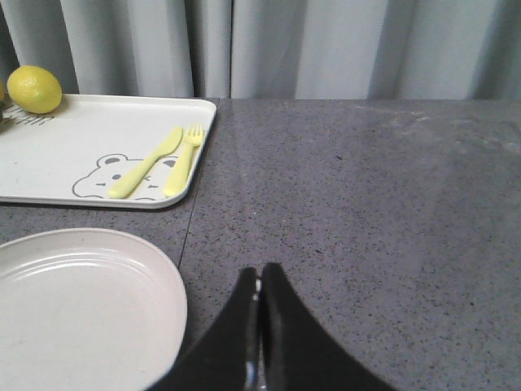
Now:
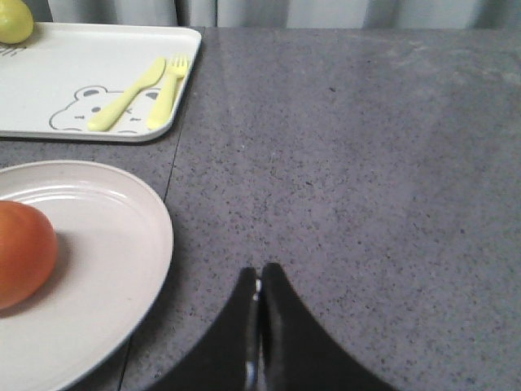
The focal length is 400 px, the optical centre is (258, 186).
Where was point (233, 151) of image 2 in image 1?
[245, 218]
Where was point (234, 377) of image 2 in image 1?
on the gripper
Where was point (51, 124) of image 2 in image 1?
[74, 191]
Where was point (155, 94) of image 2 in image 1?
[173, 162]
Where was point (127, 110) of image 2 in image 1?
[145, 177]
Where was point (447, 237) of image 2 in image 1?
[457, 309]
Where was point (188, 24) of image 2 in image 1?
[204, 96]
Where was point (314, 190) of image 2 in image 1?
[324, 258]
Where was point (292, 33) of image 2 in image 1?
[300, 104]
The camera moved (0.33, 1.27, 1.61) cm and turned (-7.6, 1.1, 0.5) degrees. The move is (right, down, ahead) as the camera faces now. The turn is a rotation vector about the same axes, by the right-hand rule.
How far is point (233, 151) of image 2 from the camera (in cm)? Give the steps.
Same point in image 1: (245, 218)
Lens distortion: small
With the camera's turn undone = (245, 218) rotated by (7.6, -1.1, -0.5) degrees = (237, 165)
Shift in y = 165 - 151 = 14 px
Pixels from centre = 165 - 186 = -21 px
Depth = (focal length * move down - pixels from centre * move ahead) / shift = (400 * 1.27 - (-21) * 1.61) / 14 = (508 - (-33.81)) / 14 = 541.81 / 14 = 38.7 cm
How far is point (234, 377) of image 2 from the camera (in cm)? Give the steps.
Same point in image 1: it moves with the camera, so can't triangulate
Depth: about 6.4 cm
